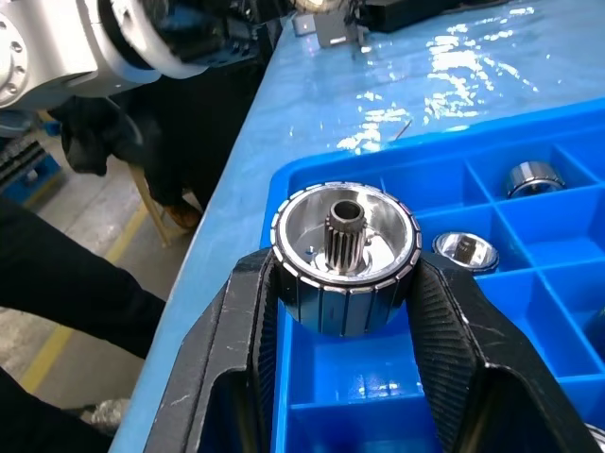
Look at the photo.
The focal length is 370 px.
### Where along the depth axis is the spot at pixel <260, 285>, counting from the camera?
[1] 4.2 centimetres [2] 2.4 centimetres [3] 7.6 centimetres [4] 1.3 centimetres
3

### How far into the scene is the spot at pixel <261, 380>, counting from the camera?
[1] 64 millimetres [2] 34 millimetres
1

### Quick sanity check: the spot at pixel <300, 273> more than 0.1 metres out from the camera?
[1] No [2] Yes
1

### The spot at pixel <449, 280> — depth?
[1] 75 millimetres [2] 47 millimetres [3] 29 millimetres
1

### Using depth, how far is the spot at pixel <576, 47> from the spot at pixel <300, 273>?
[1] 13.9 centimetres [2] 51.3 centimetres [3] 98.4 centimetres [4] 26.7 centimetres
2

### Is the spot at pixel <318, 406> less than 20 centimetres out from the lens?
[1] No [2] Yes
2

